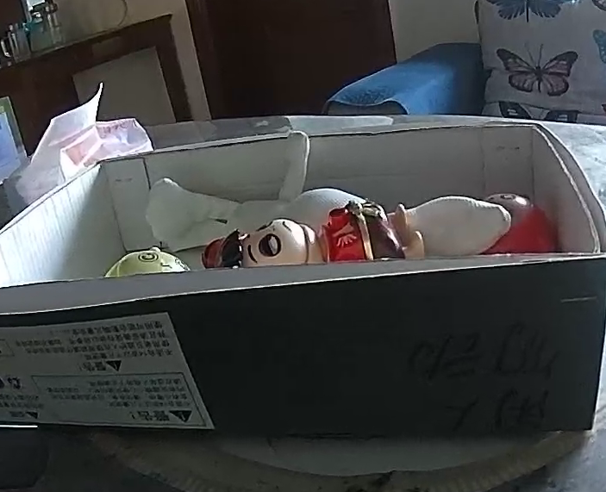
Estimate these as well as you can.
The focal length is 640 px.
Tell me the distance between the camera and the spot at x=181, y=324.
21.3 cm.
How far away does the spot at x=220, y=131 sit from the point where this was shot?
73.2 cm.
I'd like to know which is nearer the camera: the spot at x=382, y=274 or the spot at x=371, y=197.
The spot at x=382, y=274.
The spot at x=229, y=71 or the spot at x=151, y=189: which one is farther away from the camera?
The spot at x=229, y=71.
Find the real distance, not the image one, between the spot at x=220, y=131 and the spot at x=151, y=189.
36.6 cm.
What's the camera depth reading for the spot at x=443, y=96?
150.4 cm.
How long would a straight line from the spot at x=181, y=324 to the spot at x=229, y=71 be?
258.1 cm.
